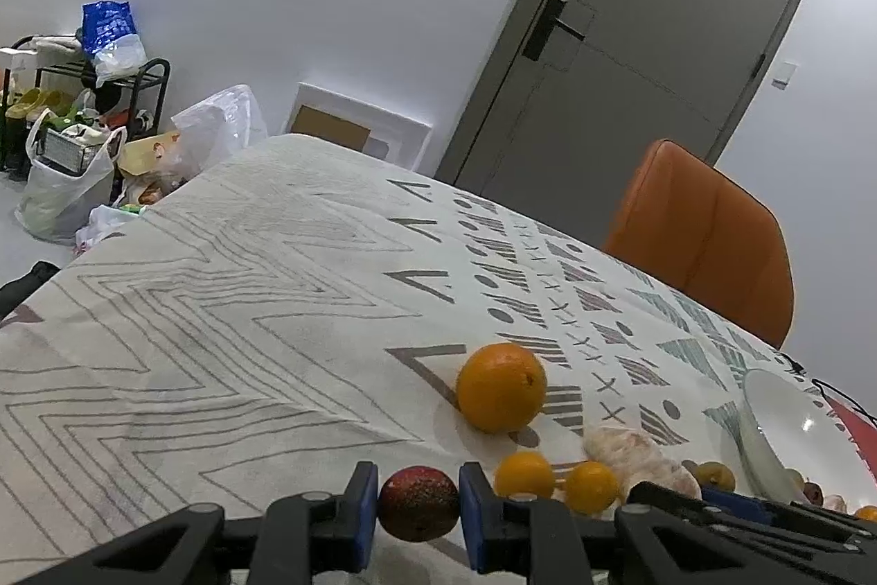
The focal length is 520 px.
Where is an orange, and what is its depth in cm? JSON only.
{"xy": [501, 381], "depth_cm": 22.5}
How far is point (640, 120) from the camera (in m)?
1.543
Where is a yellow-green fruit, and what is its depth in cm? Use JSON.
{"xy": [712, 472], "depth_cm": 25.7}
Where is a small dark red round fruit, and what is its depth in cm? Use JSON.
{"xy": [420, 503], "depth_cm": 12.8}
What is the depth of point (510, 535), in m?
0.098
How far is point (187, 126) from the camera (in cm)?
136.0
